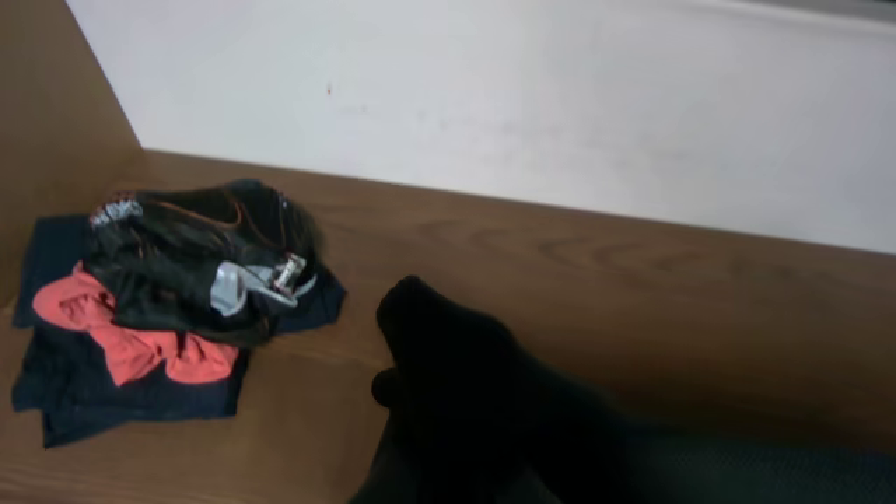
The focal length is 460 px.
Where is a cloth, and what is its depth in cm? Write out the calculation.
Pixel: (73, 303)
Edge pixels: (39, 292), (205, 382)
Size in pixels = sqrt((205 - 39)^2 + (382 - 292)^2) = 189 px
Real size: about 19.9 cm
Depth = focal length * real size / size in pixels = 460 * 19.9 / 189 = 48.4 cm
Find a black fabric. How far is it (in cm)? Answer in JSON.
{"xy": [63, 387], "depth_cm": 49.5}
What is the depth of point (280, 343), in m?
0.596
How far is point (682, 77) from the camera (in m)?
0.620
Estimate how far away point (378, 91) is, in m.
0.681
